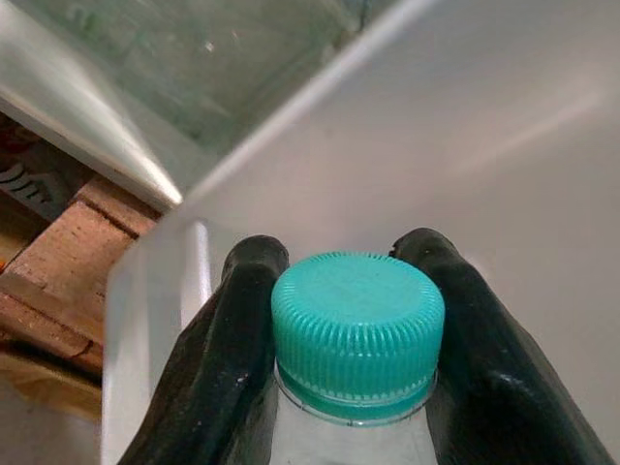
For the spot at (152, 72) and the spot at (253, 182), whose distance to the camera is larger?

The spot at (152, 72).

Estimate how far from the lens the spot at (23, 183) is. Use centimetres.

49.6cm.

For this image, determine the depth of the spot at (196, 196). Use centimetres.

21.3cm.

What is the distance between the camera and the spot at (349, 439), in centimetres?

6.2cm.

